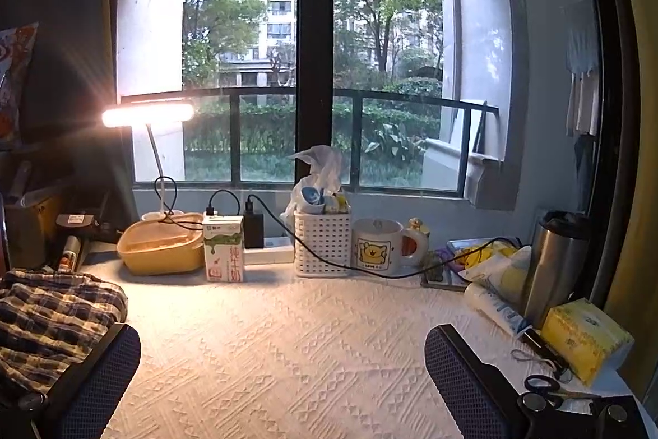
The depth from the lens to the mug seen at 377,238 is 58.0 cm.
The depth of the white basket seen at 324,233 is 57.8 cm.
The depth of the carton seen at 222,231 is 56.1 cm.
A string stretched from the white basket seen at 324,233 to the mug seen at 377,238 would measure 9.3 cm.
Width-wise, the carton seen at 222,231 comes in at 6.8 cm.
